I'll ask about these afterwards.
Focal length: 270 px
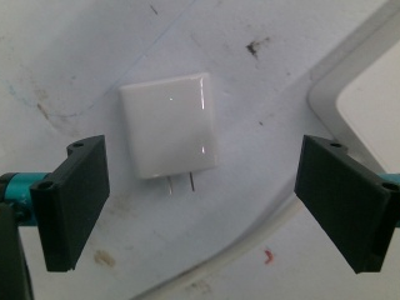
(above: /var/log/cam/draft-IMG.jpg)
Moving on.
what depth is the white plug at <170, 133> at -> approx. 15.9cm
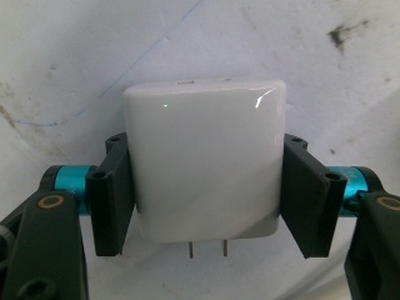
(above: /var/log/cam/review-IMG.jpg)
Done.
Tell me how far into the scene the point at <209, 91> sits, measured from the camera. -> approx. 6.8cm
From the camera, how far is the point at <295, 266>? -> approx. 12.9cm
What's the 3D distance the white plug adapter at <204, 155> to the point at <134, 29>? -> approx. 5.5cm
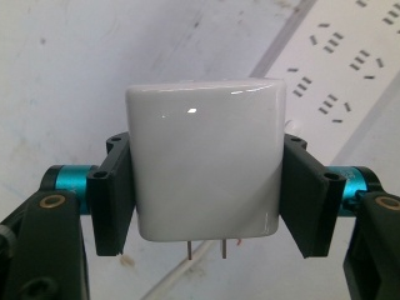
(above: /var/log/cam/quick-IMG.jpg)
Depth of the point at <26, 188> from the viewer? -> approx. 25.9cm
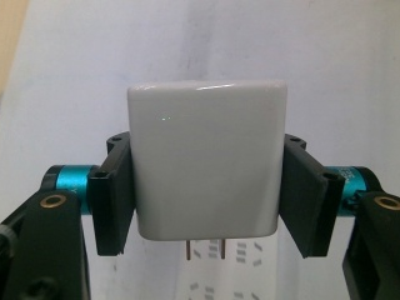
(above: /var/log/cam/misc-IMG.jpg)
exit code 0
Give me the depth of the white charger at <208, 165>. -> approx. 8.2cm
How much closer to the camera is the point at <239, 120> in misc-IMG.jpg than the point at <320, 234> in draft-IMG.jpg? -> 10.7cm
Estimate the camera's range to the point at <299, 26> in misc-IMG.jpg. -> approx. 32.0cm
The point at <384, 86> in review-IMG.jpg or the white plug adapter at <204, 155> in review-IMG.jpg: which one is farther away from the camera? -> the point at <384, 86> in review-IMG.jpg
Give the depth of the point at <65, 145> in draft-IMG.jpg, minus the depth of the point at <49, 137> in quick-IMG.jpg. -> -9.7cm
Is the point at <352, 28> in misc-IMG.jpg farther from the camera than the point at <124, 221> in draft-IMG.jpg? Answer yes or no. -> yes
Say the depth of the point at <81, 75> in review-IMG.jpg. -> approx. 9.7cm
